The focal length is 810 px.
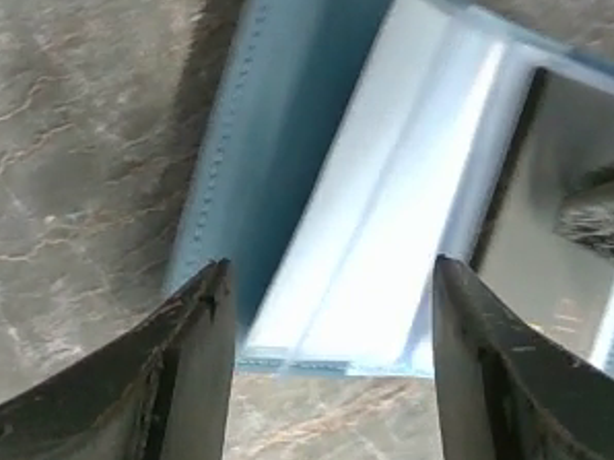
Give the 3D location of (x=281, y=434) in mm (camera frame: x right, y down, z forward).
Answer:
(-7, 56, 229)

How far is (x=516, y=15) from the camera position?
0.716ft

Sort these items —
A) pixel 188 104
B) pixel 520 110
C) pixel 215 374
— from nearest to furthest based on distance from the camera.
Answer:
1. pixel 215 374
2. pixel 188 104
3. pixel 520 110

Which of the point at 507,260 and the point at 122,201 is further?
the point at 507,260

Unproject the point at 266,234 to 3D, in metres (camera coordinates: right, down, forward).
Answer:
(-0.010, 0.001, 0.200)

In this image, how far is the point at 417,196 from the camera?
0.210 m

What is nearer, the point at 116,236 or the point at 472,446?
the point at 472,446

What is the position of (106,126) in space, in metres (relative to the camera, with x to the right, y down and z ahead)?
(-0.046, -0.024, 0.188)

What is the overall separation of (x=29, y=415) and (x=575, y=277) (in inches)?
7.43

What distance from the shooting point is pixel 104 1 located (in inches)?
7.08

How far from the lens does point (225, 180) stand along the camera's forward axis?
19.1 centimetres

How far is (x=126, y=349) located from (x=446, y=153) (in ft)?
0.415

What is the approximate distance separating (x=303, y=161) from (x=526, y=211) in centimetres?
6.8

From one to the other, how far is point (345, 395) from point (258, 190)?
2.81 inches

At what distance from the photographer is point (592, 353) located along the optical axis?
252mm

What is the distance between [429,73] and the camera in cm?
20.0

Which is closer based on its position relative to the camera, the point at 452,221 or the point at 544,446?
the point at 544,446

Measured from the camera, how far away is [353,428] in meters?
0.237

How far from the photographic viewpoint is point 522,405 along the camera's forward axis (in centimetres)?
8.3

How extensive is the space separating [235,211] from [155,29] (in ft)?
0.152

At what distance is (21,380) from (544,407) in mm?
149

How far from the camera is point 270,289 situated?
19.9cm

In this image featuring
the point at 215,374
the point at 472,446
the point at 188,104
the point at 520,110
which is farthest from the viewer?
the point at 520,110
